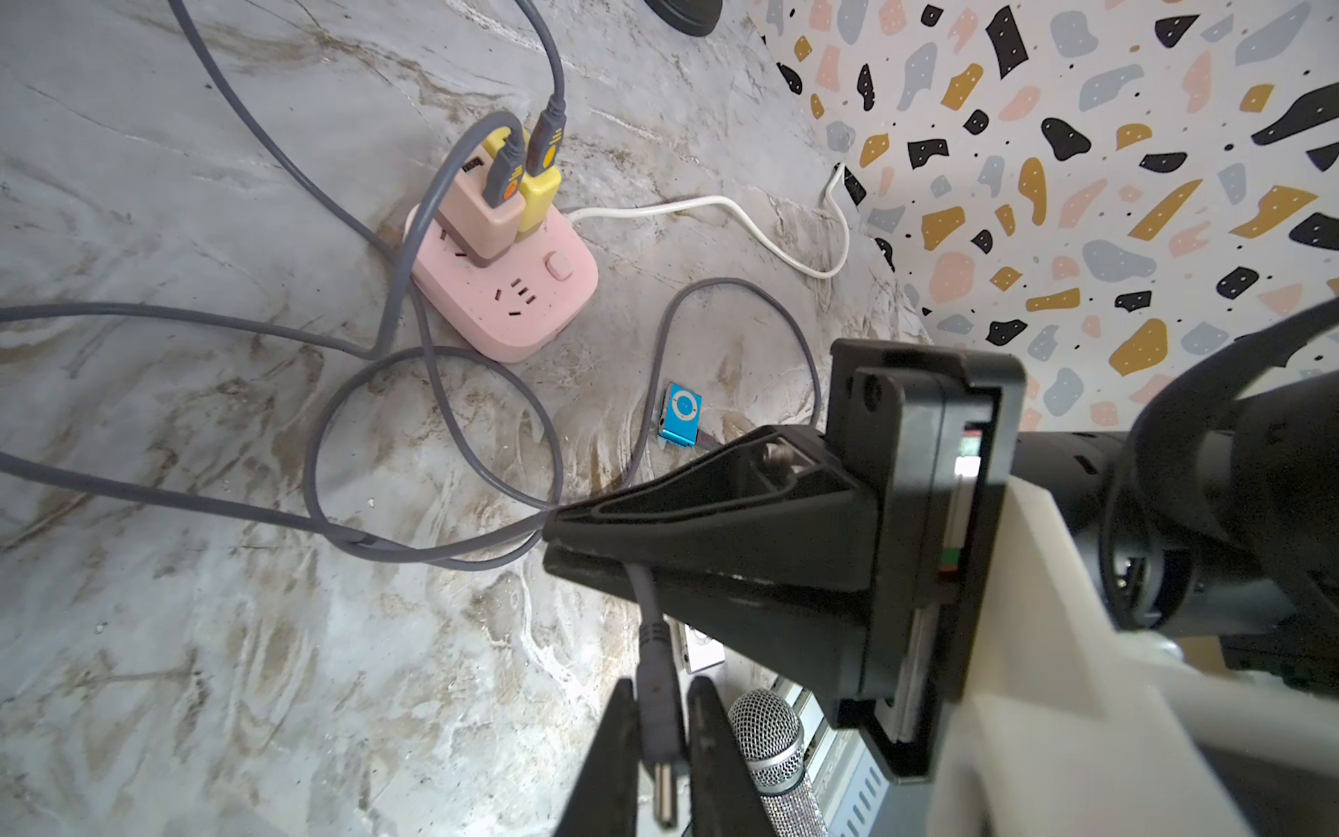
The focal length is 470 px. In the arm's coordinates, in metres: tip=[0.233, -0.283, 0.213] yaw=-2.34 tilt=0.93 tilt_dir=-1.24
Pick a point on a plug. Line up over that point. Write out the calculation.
Plug: at (661, 725)
Spot straight below the gripper: (661, 701)
Error right in the picture ~ -0.007 m
Error up in the picture ~ -0.001 m
Picture right, in the arm's axes = (cos(yaw), sin(yaw)) = (cos(-2.34), sin(-2.34)) = (-0.696, -0.718)
Picture up, in the arm's axes = (-sin(yaw), cos(yaw)) = (0.718, -0.696)
Move = error right * picture right + error up * picture up = -0.007 * (-0.696, -0.718) + (-0.001) * (0.718, -0.696) = (0.004, 0.006) m
Goal = tip + move = (0.233, -0.283) + (0.004, 0.006) = (0.237, -0.277) m
Distance to move = sqrt(0.004**2 + 0.006**2) = 0.007 m
Lined up before the move (within 0.02 m)? 0.007 < 0.02, so yes
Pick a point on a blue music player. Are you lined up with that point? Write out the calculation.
Blue music player: at (680, 413)
Spot straight below the gripper: (661, 701)
Error right in the picture ~ 0.126 m
Error up in the picture ~ 0.143 m
Picture right, in the arm's axes = (cos(yaw), sin(yaw)) = (cos(-2.34), sin(-2.34)) = (-0.696, -0.718)
Picture up, in the arm's axes = (-sin(yaw), cos(yaw)) = (0.718, -0.696)
Move = error right * picture right + error up * picture up = 0.126 * (-0.696, -0.718) + 0.143 * (0.718, -0.696) = (0.015, -0.190) m
Goal = tip + move = (0.233, -0.283) + (0.015, -0.190) = (0.248, -0.473) m
Distance to move = sqrt(0.015**2 + (-0.190)**2) = 0.191 m
Lined up (within 0.02 m)? 0.191 >= 0.02, so no
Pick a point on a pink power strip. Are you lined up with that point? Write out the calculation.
Pink power strip: at (523, 303)
Spot straight below the gripper: (661, 701)
Error right in the picture ~ 0.001 m
Error up in the picture ~ 0.180 m
Picture right, in the arm's axes = (cos(yaw), sin(yaw)) = (cos(-2.34), sin(-2.34)) = (-0.696, -0.718)
Picture up, in the arm's axes = (-sin(yaw), cos(yaw)) = (0.718, -0.696)
Move = error right * picture right + error up * picture up = 0.001 * (-0.696, -0.718) + 0.180 * (0.718, -0.696) = (0.129, -0.126) m
Goal = tip + move = (0.233, -0.283) + (0.129, -0.126) = (0.362, -0.409) m
Distance to move = sqrt(0.129**2 + (-0.126)**2) = 0.180 m
Lined up (within 0.02 m)? 0.180 >= 0.02, so no
